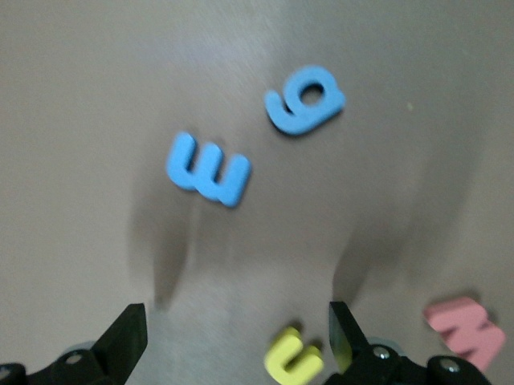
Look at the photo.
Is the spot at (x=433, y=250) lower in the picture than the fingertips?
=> No.
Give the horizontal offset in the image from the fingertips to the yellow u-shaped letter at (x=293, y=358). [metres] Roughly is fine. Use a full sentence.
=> The off-center distance of the yellow u-shaped letter at (x=293, y=358) from the gripper centerline is 0.03 m to the right.
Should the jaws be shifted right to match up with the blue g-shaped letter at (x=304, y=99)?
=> Yes
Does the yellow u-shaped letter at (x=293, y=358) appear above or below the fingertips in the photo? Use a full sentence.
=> In the photo, the yellow u-shaped letter at (x=293, y=358) is below the fingertips.
